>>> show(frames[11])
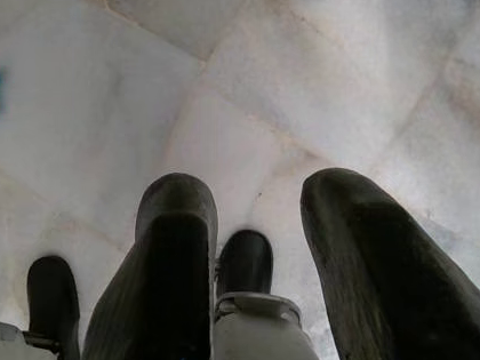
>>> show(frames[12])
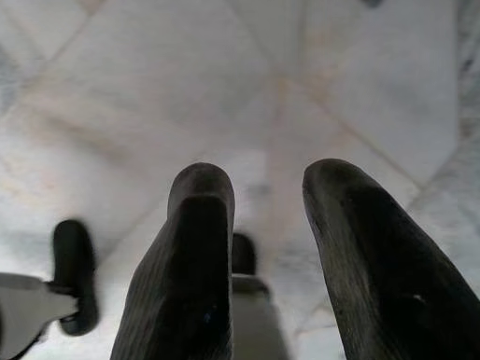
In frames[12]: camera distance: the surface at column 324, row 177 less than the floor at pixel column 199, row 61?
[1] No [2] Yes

2

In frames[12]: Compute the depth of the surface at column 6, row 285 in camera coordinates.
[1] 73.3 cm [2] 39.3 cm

2

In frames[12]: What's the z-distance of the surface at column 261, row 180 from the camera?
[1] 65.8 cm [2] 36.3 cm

1

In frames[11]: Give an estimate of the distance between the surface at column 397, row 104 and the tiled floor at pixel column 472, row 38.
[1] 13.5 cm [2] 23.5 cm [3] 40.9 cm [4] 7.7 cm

1

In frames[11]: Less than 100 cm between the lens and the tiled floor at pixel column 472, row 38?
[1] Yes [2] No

1

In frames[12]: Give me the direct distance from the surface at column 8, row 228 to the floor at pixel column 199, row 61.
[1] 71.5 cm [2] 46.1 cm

2

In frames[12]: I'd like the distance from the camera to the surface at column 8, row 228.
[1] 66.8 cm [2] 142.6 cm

1

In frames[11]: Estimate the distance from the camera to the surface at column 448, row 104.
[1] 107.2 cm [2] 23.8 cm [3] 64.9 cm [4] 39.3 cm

3

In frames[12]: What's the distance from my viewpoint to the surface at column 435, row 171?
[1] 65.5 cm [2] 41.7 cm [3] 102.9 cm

1

